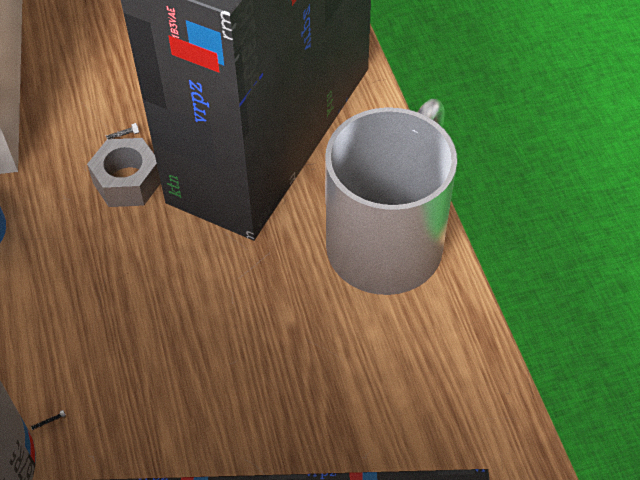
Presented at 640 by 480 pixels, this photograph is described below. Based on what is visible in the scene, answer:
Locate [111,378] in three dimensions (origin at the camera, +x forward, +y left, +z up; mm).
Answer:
(581, 117, -78)

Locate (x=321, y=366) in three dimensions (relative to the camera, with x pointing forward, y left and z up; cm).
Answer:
(58.5, -0.1, -7.1)

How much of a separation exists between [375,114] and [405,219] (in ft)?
0.225

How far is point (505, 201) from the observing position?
1.697m

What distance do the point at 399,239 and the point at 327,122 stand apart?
0.141m

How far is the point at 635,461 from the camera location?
4.720 ft

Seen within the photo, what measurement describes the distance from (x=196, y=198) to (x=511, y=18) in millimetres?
1437

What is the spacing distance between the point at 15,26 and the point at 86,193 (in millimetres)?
149

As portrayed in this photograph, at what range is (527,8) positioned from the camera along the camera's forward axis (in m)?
1.955

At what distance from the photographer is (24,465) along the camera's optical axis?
0.527 metres

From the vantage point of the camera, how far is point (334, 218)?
57.8 centimetres

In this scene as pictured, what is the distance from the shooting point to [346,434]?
0.561m

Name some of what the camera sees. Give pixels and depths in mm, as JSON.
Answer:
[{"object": "mug", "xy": [389, 175], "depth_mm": 627}]

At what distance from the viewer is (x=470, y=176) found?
68.00 inches

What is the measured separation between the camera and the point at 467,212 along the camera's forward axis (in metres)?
1.685

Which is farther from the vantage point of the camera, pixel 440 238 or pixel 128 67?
pixel 128 67

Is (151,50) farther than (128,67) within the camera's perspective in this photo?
No

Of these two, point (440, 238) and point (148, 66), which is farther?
point (440, 238)
